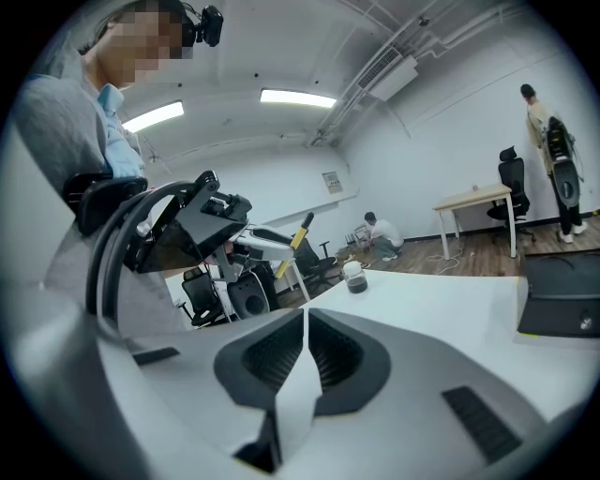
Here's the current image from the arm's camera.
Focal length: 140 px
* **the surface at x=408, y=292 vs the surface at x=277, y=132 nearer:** the surface at x=408, y=292
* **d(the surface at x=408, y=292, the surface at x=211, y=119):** 2.93 m
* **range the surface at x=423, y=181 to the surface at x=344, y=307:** 2.86 m
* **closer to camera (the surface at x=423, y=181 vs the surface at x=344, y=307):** the surface at x=344, y=307
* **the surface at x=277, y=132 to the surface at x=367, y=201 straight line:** 2.52 m
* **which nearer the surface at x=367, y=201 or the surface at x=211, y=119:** the surface at x=211, y=119
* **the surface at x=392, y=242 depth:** 2.19 m
